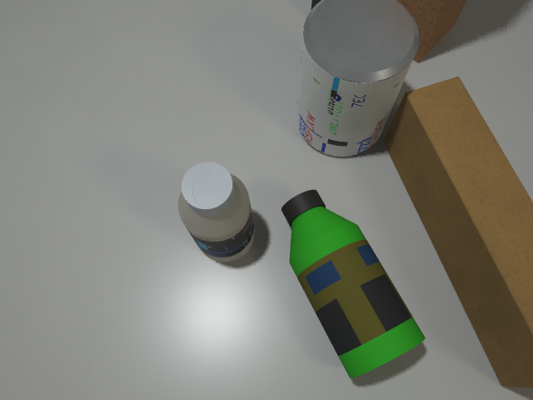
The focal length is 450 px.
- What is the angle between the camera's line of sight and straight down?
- 21 degrees
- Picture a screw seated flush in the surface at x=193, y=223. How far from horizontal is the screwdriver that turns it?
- 28 degrees
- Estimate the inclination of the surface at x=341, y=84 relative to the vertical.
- 0 degrees
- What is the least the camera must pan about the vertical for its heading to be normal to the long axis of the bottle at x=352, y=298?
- 64 degrees
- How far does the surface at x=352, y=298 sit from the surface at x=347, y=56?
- 150 millimetres
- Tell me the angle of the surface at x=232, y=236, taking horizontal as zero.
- 89 degrees
